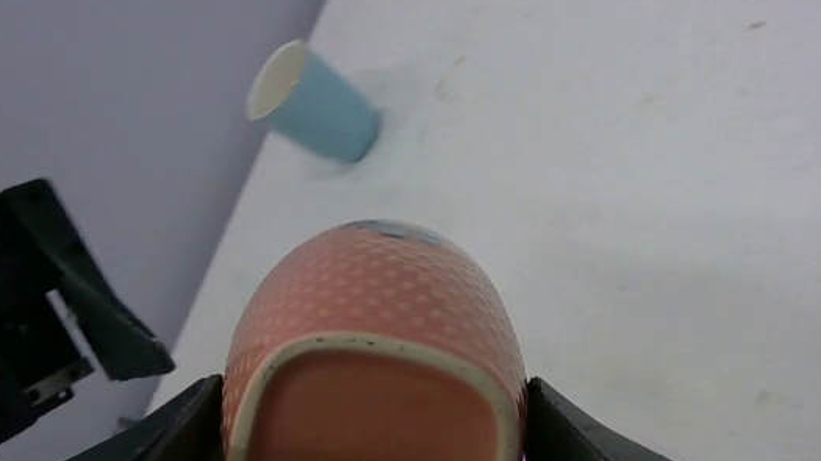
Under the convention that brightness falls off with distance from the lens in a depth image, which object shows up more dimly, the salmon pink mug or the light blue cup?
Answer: the light blue cup
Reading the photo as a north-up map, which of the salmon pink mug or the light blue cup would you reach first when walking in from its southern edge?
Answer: the salmon pink mug
